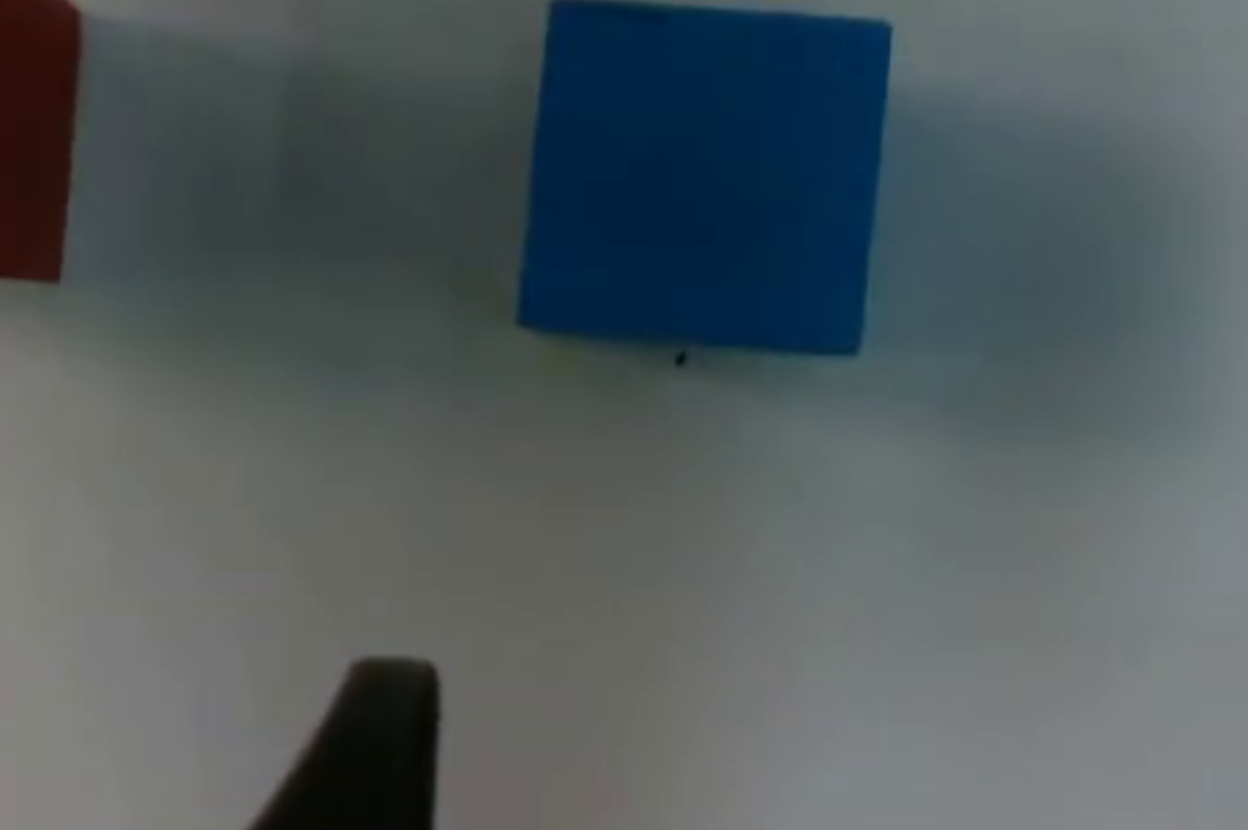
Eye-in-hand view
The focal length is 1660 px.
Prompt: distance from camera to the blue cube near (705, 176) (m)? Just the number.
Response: 0.241

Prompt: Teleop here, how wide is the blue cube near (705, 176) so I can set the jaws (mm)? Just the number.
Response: 50

